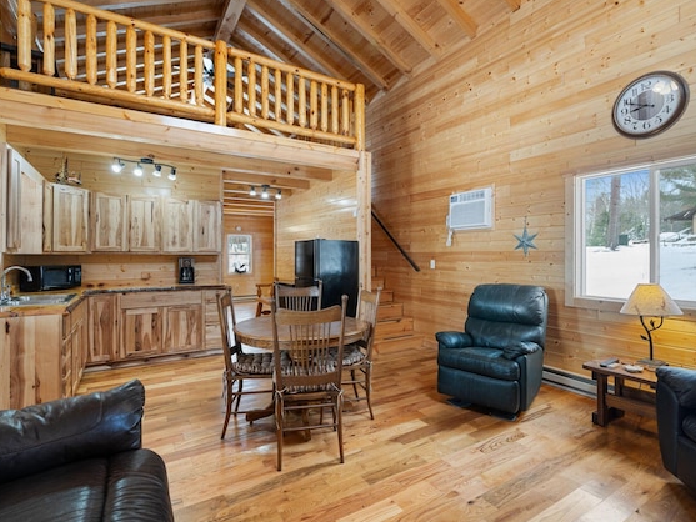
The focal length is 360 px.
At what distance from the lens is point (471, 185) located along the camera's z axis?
4.45 m

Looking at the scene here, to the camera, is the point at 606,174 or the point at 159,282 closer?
the point at 606,174

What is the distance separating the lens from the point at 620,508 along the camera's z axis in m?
1.83

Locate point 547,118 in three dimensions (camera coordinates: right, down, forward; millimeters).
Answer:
(2074, -1479, 3615)

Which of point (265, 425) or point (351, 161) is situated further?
point (351, 161)

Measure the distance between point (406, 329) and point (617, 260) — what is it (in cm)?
283

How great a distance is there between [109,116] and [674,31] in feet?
16.1

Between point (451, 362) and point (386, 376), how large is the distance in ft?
3.21

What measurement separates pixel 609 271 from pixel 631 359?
2.60 ft

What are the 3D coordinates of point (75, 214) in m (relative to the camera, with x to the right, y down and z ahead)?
(-3.26, -0.56, 4.43)

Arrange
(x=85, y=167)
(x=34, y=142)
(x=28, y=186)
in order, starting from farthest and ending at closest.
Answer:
1. (x=85, y=167)
2. (x=34, y=142)
3. (x=28, y=186)

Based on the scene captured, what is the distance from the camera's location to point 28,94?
3.17 metres

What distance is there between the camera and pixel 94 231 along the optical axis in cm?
469

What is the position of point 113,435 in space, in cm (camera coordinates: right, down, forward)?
(-96, 72, 152)

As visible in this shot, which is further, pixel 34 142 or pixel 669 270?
pixel 34 142

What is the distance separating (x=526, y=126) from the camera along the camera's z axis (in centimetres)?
382

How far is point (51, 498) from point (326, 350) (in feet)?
5.39

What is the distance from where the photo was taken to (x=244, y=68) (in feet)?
21.7

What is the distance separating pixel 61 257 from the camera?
4704 mm

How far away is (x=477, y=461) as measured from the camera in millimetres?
2288

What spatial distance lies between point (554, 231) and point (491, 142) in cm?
133

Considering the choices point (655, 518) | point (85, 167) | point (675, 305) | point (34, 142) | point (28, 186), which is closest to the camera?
point (655, 518)

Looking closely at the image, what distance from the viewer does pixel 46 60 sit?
10.5 feet
